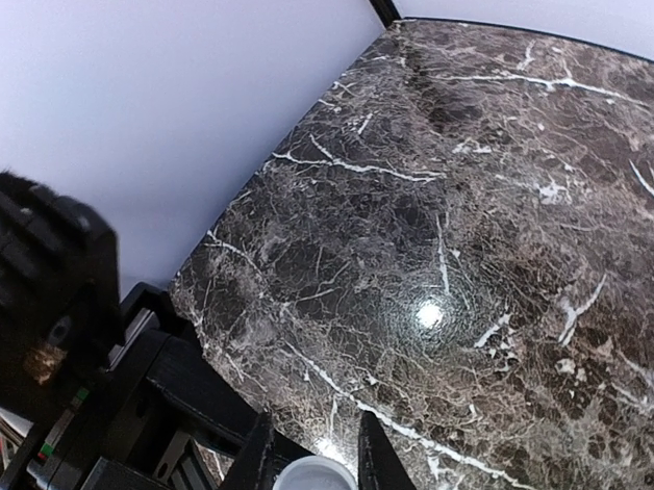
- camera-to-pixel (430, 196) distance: 0.361 m
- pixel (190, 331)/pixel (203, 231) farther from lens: pixel (203, 231)
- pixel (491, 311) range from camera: 0.277 m
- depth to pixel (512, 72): 0.373 m
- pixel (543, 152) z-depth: 0.310 m
